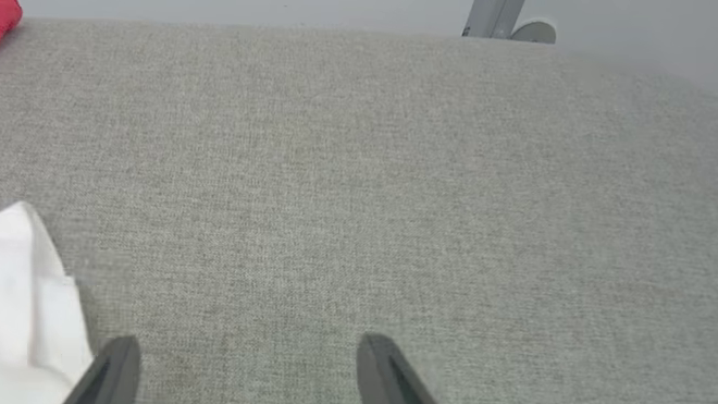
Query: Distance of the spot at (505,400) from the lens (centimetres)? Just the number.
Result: 18.2
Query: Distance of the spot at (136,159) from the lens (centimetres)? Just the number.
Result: 21.3
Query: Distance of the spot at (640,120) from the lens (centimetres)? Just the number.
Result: 31.4
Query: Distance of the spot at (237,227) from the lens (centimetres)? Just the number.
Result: 20.1
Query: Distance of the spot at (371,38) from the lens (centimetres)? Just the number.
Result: 32.2
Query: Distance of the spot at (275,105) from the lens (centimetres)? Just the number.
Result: 25.6
